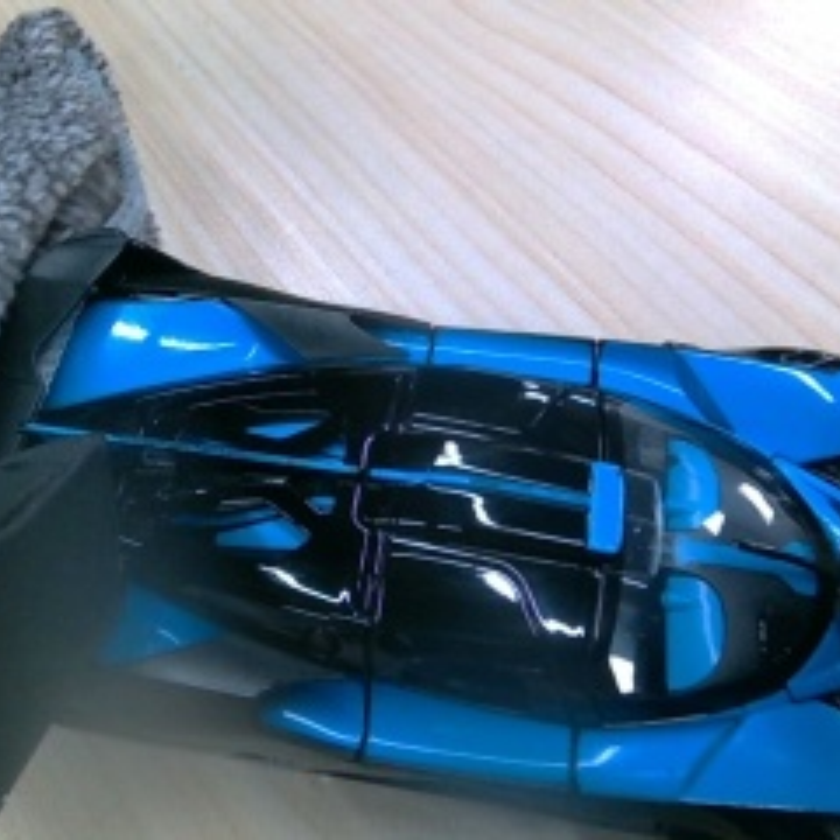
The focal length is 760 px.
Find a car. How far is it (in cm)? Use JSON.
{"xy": [481, 533], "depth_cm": 9.0}
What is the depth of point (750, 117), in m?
0.171
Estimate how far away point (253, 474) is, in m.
0.098
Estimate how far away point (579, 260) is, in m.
0.153
